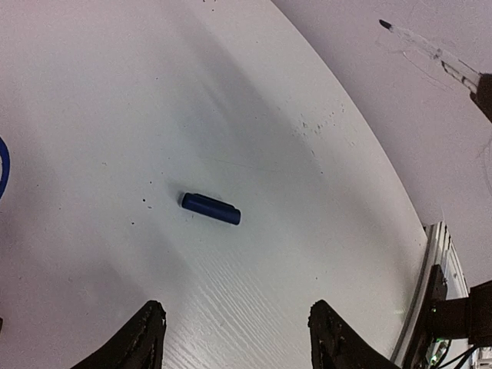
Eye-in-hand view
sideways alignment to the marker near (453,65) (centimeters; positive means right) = +31
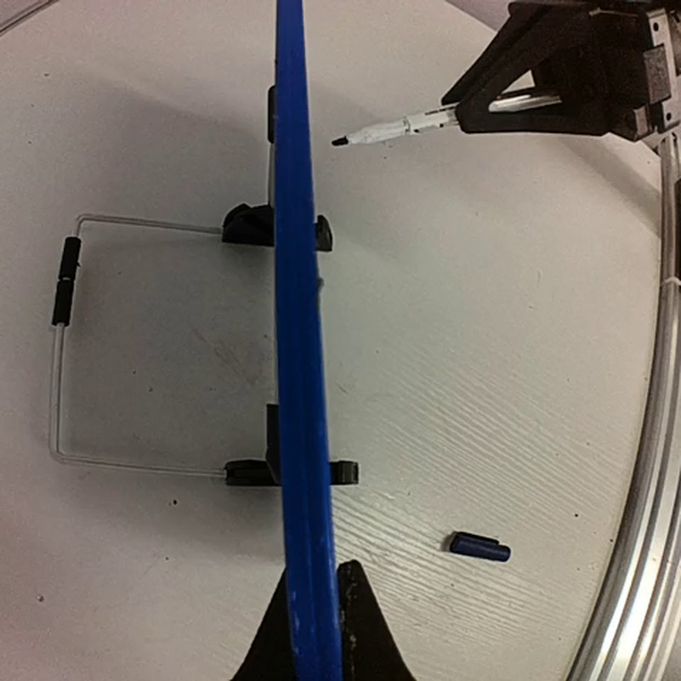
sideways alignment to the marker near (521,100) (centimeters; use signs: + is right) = +9
